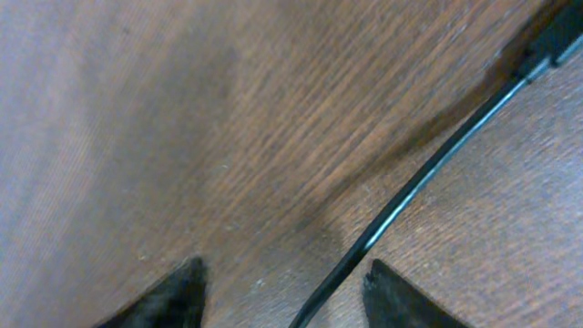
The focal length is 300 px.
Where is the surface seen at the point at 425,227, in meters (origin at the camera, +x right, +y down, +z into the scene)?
(0.051, 0.024, 0.109)

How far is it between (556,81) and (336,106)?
0.227 feet

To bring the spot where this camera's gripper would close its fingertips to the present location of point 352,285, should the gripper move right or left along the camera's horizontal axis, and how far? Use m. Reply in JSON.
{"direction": "right", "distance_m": 0.027}

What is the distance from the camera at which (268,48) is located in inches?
4.92

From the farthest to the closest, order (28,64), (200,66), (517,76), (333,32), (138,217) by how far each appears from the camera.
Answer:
(28,64)
(138,217)
(200,66)
(333,32)
(517,76)

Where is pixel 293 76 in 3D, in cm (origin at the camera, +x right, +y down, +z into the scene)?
(0.2, -3.6, 12.2)

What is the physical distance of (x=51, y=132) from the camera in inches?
7.26

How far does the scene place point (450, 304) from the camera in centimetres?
10.9

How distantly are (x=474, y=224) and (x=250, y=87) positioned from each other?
0.102 metres

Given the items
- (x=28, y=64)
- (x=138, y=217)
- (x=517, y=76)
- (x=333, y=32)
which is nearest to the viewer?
(x=517, y=76)

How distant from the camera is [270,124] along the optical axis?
12.8 cm

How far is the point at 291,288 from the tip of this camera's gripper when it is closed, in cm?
4.4

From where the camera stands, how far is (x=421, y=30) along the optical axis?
10.3cm

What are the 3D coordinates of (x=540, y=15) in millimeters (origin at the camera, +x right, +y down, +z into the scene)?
(78, -46, 91)

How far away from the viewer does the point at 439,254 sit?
0.108m

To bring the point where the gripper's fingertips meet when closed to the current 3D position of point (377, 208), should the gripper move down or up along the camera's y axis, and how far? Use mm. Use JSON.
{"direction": "up", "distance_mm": 17}

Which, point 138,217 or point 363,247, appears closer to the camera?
point 363,247

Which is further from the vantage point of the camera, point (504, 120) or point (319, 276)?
point (319, 276)

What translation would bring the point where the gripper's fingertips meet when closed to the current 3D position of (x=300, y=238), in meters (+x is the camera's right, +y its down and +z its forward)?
(0.005, -0.002, 0.034)

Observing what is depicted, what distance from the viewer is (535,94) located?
93 mm

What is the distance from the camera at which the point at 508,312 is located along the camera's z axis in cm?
10.2

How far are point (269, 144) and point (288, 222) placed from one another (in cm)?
3.5

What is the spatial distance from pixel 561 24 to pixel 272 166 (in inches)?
4.17

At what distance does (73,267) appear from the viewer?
191 mm

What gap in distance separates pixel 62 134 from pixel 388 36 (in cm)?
19.3

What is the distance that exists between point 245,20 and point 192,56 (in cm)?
3.1
